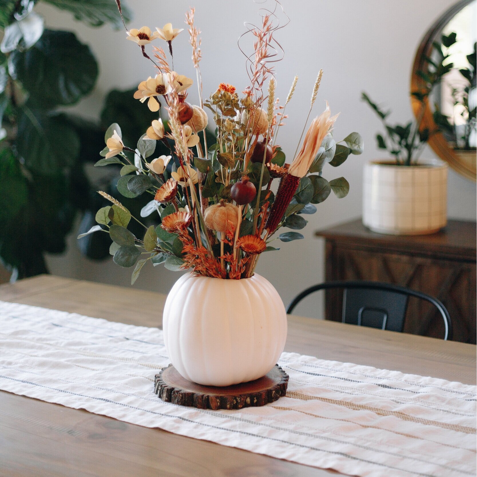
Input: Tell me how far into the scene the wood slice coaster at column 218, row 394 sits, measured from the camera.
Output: Roughly 149.7cm from the viewpoint.
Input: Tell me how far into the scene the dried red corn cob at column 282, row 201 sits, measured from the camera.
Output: Roughly 146.5cm from the viewpoint.
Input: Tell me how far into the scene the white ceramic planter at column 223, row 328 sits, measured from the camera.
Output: Roughly 145.0cm from the viewpoint.
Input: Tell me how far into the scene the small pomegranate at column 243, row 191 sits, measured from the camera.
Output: Roughly 139.0cm from the viewpoint.
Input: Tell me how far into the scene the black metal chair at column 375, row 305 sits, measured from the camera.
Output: Roughly 211.6cm from the viewpoint.
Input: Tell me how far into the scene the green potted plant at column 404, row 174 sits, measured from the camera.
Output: Roughly 267.2cm from the viewpoint.
